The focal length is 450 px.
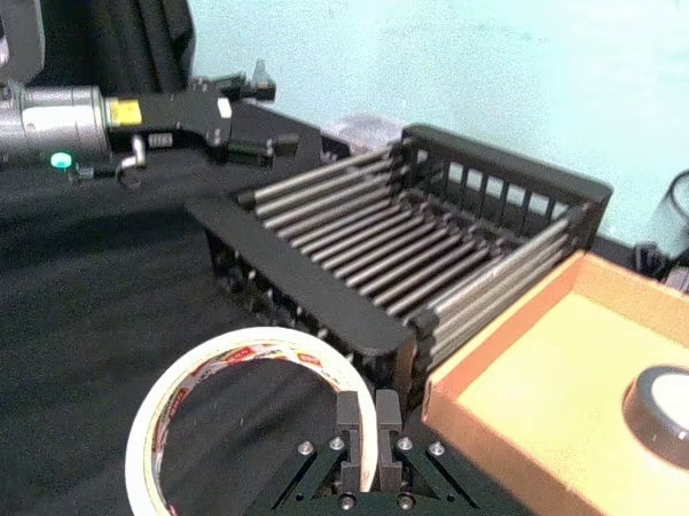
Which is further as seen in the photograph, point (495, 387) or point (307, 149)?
point (307, 149)

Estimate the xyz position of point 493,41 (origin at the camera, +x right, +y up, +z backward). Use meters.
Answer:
(0.159, 0.230, -0.478)

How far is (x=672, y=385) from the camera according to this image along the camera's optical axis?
26.7 centimetres

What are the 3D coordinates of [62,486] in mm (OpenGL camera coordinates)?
(-156, -127, -248)

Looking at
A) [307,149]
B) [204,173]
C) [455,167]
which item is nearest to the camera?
[455,167]

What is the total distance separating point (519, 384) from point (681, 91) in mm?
286

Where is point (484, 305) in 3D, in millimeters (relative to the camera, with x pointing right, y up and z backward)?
(93, -32, -299)

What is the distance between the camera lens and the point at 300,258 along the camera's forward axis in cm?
28.0

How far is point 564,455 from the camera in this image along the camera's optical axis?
10.20 inches

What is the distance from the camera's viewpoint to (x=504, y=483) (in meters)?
0.243

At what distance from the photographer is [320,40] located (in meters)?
0.681

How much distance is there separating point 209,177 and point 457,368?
0.438 meters

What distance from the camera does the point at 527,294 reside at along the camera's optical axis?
0.322 metres

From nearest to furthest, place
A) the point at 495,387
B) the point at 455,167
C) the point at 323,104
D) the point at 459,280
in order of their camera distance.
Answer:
the point at 495,387, the point at 459,280, the point at 455,167, the point at 323,104

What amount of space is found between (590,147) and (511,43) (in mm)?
135

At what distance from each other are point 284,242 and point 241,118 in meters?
0.574

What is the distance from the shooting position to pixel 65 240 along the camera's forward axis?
461mm

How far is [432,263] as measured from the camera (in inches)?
16.46

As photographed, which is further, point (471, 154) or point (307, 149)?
point (307, 149)

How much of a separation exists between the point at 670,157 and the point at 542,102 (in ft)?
0.426

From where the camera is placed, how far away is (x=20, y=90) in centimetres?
33.3

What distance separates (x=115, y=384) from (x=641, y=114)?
19.02 inches
